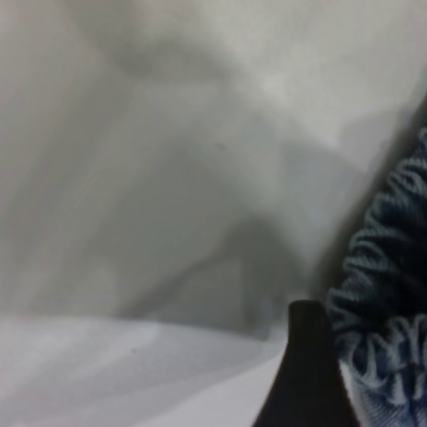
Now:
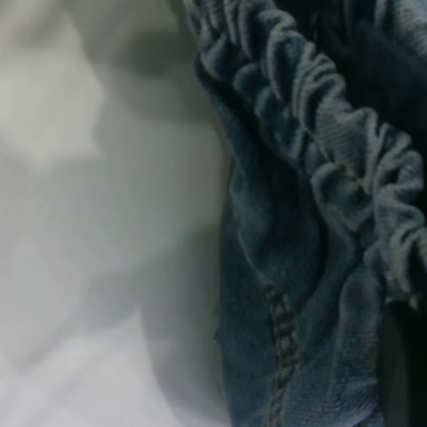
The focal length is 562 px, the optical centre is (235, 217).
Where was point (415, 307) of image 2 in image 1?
on the gripper
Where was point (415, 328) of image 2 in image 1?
on the gripper
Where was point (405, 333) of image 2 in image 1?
on the gripper
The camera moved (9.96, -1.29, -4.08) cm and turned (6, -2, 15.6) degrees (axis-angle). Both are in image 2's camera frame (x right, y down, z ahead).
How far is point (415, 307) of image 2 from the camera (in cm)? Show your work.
In image 1: it moves with the camera, so can't triangulate
Depth by eye ≈ 12.0 cm
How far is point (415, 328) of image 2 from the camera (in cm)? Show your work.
In image 1: it moves with the camera, so can't triangulate
Depth by eye ≈ 11.1 cm
